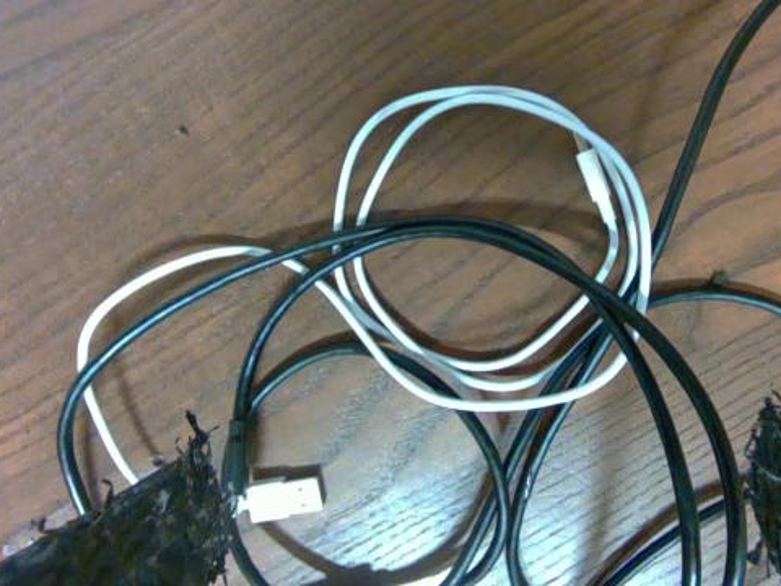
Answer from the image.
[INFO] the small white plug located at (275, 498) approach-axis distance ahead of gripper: 7 cm
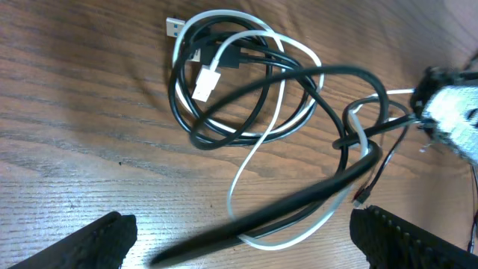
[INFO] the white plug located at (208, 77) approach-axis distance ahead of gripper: 11 cm
